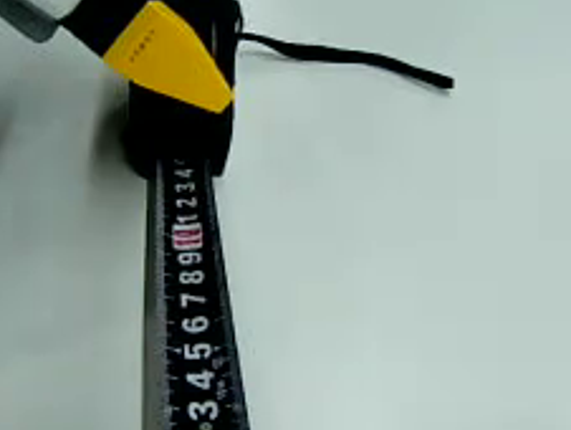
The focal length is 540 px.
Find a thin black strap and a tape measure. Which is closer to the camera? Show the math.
Thin black strap: at (279, 46), depth ≈ 31.7 cm
Tape measure: at (195, 378), depth ≈ 13.8 cm
Comparison: 13.8 < 31.7
Closer: tape measure
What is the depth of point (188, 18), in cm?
19.6
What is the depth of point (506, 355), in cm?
16.4
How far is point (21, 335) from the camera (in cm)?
16.8
